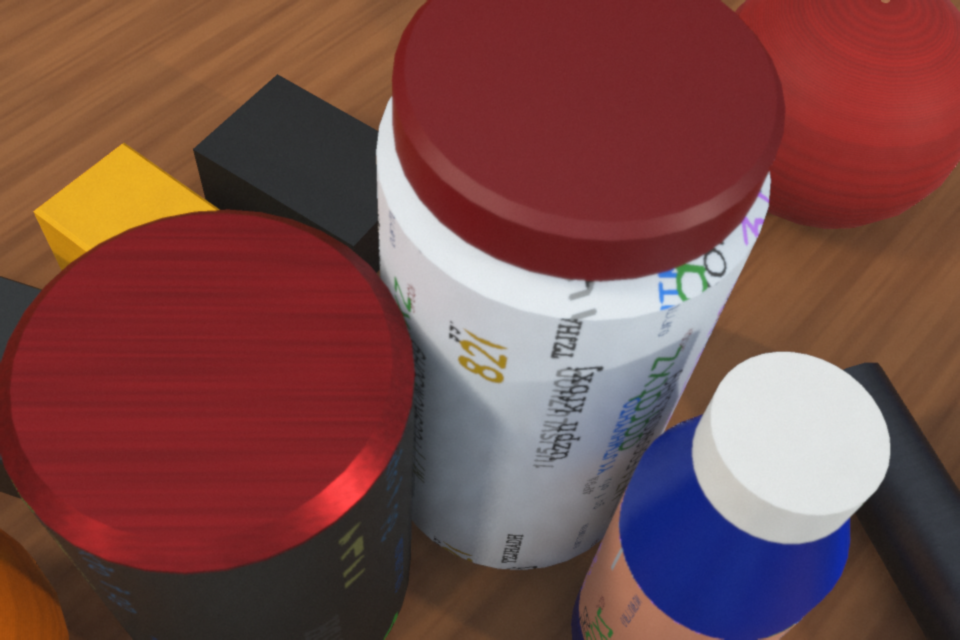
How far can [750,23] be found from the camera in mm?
312

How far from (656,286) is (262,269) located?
7.4cm

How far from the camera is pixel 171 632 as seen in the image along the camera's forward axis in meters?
0.202

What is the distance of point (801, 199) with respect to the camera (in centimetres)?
31.4

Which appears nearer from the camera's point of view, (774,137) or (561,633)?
(774,137)

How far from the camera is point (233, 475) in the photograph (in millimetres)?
175

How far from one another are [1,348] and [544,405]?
16.1 cm

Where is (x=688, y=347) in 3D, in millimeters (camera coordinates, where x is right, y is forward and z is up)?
(39, 196, -5)

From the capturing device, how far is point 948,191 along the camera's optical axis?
1.195ft

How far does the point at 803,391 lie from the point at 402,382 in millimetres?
70

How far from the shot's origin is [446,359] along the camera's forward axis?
0.197 m

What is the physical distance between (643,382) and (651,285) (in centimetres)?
3.0

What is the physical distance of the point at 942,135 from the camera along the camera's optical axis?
0.299 metres

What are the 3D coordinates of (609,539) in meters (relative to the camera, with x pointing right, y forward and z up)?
(0.028, 0.226, -0.047)

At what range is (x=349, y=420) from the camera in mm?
181

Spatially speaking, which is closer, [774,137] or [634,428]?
[774,137]

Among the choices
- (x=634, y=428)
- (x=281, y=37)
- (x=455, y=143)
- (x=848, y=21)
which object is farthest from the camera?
(x=281, y=37)

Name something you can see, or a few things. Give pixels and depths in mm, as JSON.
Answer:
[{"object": "can", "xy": [220, 429], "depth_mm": 179}, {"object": "jar", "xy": [562, 247], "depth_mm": 160}]
